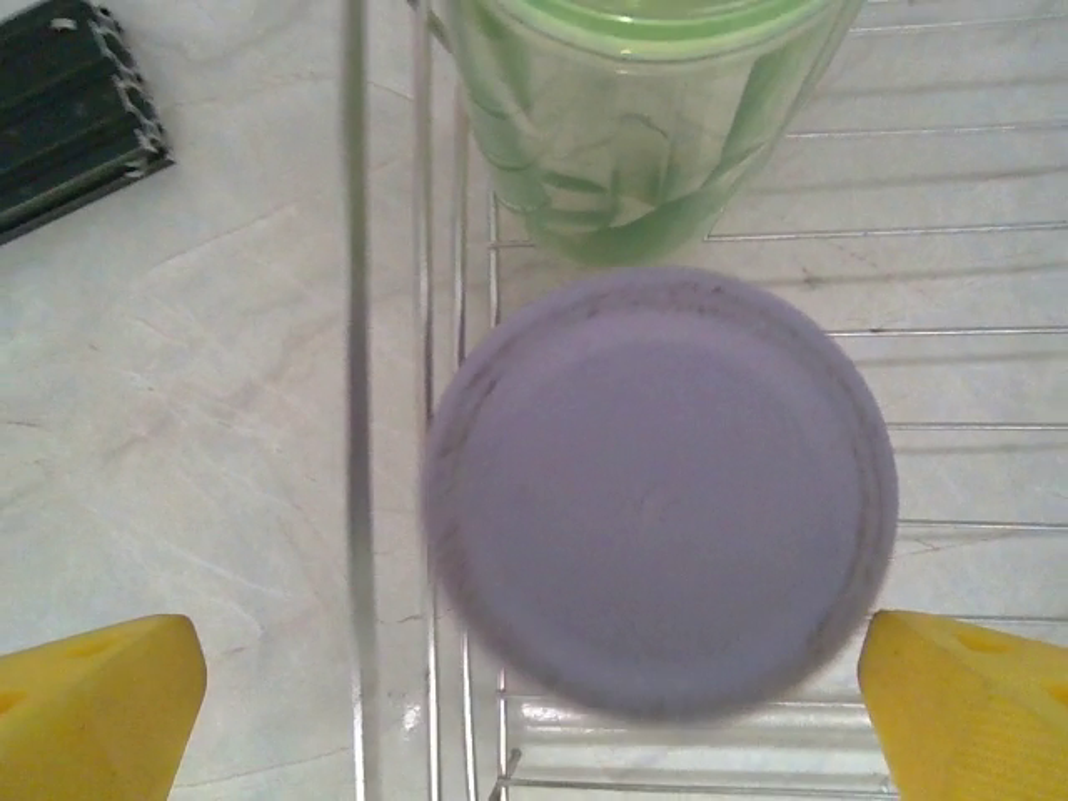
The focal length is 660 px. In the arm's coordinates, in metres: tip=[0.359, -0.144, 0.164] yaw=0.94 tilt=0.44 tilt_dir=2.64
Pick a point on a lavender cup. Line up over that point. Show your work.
Lavender cup: at (659, 491)
Spot straight below the gripper: (530, 650)
Error right in the picture ≈ 0.016 m
Error up in the picture ≈ 0.024 m
Picture right, in the arm's axes = (cos(yaw), sin(yaw)) = (cos(0.94), sin(0.94)) = (0.590, 0.808)
Picture up, in the arm's axes = (-sin(yaw), cos(yaw)) = (-0.808, 0.590)
Move = error right × picture right + error up × picture up = 0.016 × (0.590, 0.808) + 0.024 × (-0.808, 0.590) = (-0.010, 0.027) m
Target = tip + move = (0.359, -0.144) + (-0.010, 0.027) = (0.349, -0.117) m
Distance to move = √((-0.010)² + 0.027²) = 0.029 m
Lined up already (within 0.02 m)? 0.029 ≥ 0.02, so no
